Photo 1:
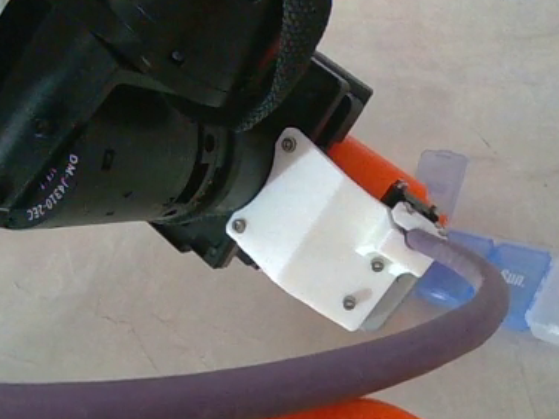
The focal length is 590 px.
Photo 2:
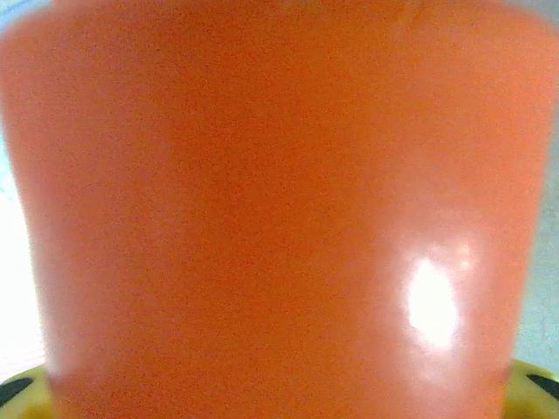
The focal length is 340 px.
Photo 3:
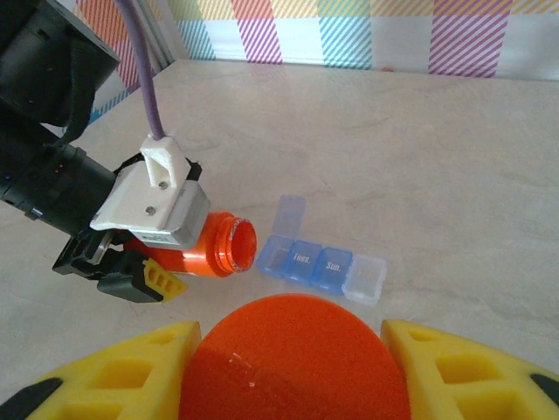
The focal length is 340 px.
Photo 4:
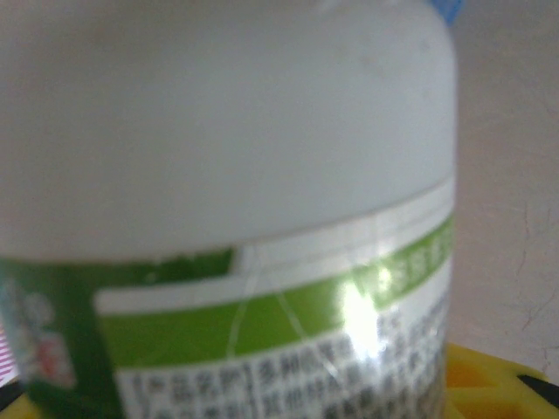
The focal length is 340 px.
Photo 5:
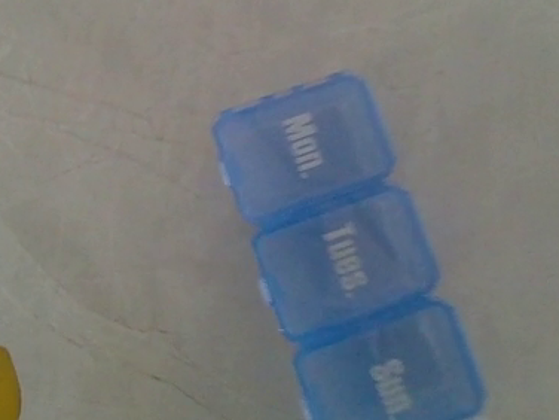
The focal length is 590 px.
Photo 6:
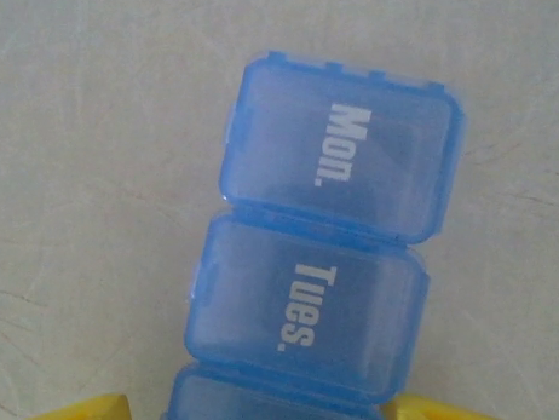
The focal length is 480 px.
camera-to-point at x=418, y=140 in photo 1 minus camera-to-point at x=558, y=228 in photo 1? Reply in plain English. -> 3.4 inches behind.
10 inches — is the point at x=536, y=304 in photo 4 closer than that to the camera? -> yes
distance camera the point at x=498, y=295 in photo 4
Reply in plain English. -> The camera is 6.4 inches from the point at x=498, y=295 in photo 4.
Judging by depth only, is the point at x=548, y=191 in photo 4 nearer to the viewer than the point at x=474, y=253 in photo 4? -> yes
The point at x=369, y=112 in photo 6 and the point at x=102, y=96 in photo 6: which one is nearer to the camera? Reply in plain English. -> The point at x=369, y=112 in photo 6 is the nearer one.
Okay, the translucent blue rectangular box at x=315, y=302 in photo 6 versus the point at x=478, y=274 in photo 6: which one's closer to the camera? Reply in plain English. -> Closer: the translucent blue rectangular box at x=315, y=302 in photo 6
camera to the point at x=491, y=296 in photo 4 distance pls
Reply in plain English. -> Roughly 6.5 inches from the viewpoint.
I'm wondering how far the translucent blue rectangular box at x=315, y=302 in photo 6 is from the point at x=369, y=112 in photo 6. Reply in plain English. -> ~1.4 inches
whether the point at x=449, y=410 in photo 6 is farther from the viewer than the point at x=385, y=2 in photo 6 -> no
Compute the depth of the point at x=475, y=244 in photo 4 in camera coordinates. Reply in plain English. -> Close to 5.8 inches.
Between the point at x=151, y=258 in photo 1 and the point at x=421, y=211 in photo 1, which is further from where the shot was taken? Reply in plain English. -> It's the point at x=151, y=258 in photo 1.
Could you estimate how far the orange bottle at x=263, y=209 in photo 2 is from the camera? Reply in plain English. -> Approximately 1.8 inches.
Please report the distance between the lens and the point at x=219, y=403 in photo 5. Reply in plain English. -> Depth: 6.1 inches.
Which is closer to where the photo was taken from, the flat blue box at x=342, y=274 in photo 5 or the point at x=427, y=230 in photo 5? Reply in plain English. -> That would be the flat blue box at x=342, y=274 in photo 5.
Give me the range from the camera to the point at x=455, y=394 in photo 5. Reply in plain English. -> The camera is 5.3 inches from the point at x=455, y=394 in photo 5.
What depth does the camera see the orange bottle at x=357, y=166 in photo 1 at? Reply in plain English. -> 9.4 inches or so.
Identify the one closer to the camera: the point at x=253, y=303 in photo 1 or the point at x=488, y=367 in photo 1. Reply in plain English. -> The point at x=488, y=367 in photo 1.
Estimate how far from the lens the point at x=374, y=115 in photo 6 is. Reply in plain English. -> That's 3.3 inches.
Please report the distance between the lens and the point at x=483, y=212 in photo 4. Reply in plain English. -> The depth is 5.2 inches.
